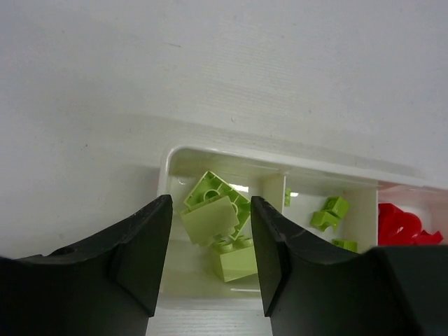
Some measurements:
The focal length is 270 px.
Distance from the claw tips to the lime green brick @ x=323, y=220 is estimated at 12.3 centimeters.
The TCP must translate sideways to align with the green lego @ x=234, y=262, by 1.2 centimeters to the right.
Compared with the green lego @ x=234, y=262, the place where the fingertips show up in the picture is higher.
